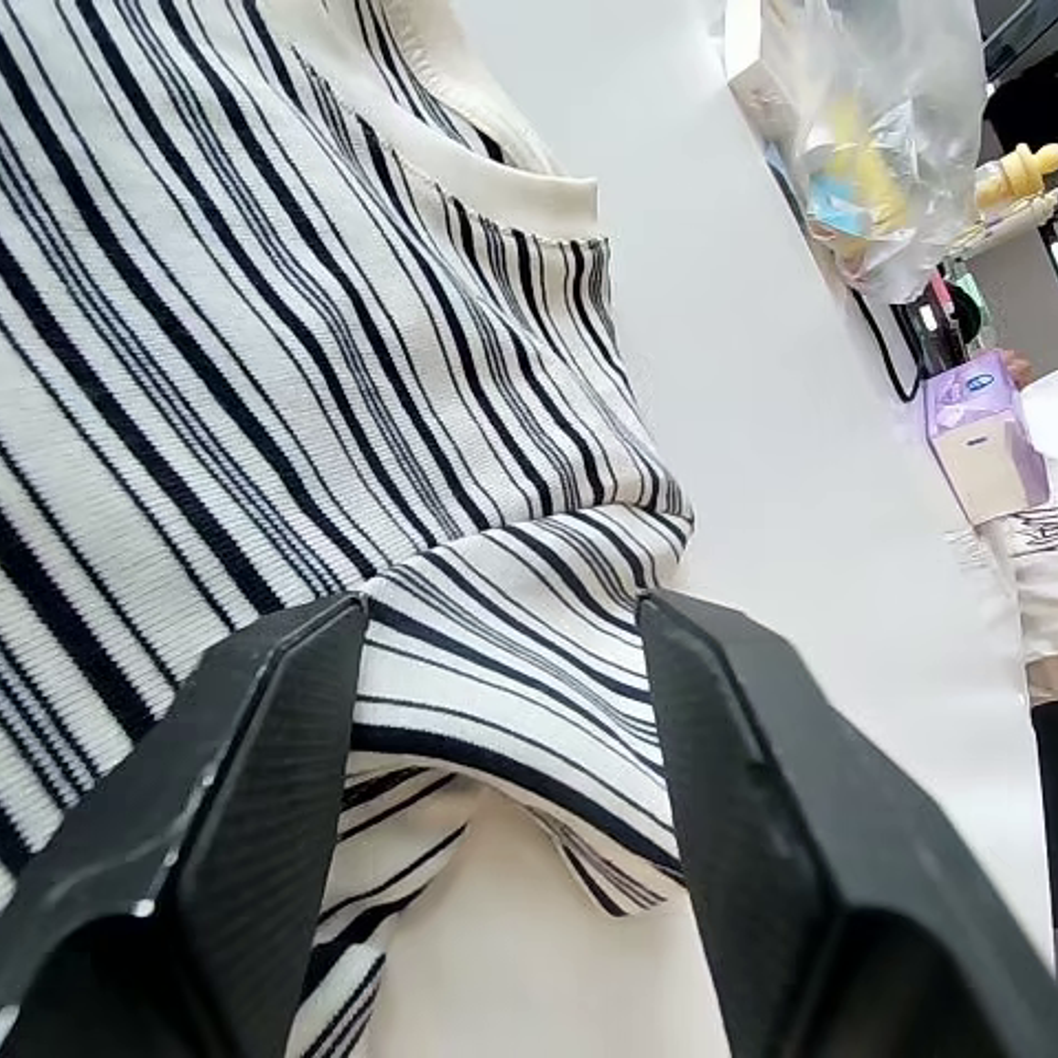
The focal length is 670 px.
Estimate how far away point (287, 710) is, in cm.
7.3
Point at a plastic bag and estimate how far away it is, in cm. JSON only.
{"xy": [882, 78], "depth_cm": 46.4}
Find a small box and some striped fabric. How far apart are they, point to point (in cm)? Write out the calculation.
Small box: pixel (977, 424), depth: about 57.3 cm
Striped fabric: pixel (173, 369), depth: about 10.6 cm
Gap across the image: about 46.2 cm
Depth gap = 57.3 - 10.6 = 46.7 cm
Straight-line distance = sqrt(gap across the image^2 + depth gap^2) = sqrt(46.2^2 + 46.7^2) = 65.7 cm
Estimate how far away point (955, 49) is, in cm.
45.4
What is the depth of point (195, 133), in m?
0.124
